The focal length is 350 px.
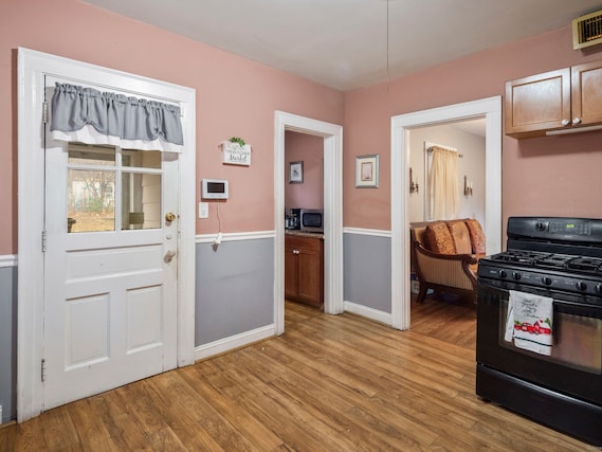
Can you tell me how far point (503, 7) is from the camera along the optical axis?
2.23 meters

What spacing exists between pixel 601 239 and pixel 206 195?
2737mm

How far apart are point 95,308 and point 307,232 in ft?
8.32

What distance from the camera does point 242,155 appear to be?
2988 mm

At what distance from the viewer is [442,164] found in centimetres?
537

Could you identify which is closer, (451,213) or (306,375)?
(306,375)

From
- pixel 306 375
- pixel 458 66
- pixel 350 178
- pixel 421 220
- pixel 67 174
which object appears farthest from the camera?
pixel 421 220

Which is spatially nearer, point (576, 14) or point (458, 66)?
point (576, 14)

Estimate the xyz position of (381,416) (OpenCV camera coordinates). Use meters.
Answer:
(0.48, 1.13, 2.06)

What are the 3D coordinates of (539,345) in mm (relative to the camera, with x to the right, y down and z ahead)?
(1304, 655, 1887)

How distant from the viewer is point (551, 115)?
7.39ft

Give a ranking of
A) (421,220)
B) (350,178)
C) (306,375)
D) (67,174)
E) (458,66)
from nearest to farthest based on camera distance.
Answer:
(67,174), (306,375), (458,66), (350,178), (421,220)

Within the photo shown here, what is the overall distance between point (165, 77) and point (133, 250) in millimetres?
1286

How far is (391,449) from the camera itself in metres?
1.79

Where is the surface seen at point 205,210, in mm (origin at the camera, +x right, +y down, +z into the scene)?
(-770, -129, 2803)

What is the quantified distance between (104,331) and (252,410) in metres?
1.12

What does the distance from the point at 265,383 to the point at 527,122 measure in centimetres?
256

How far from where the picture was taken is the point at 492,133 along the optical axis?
277 cm

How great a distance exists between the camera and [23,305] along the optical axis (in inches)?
79.9

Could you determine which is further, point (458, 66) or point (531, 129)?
point (458, 66)

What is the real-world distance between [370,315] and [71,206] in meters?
2.93

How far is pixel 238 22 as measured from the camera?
2.45m

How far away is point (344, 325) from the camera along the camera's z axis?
3594 mm
